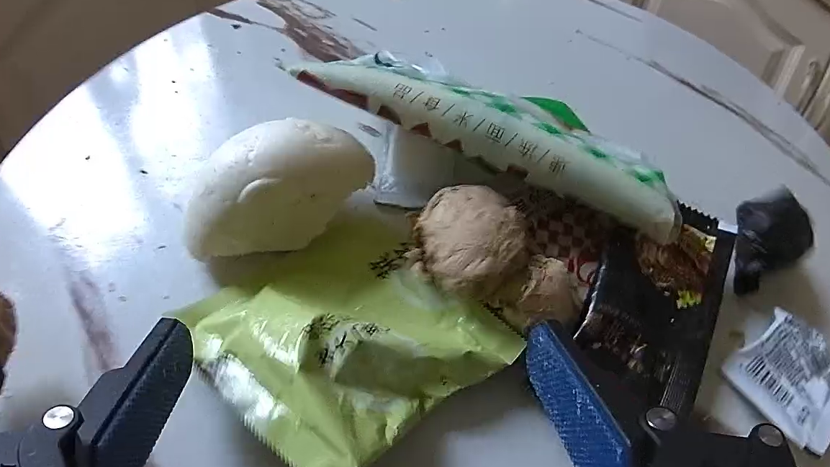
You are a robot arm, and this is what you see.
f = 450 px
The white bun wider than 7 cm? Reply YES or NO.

NO

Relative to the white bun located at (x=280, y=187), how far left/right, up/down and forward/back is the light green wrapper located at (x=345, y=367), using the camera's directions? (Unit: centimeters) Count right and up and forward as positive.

[1.8, -4.2, -2.5]

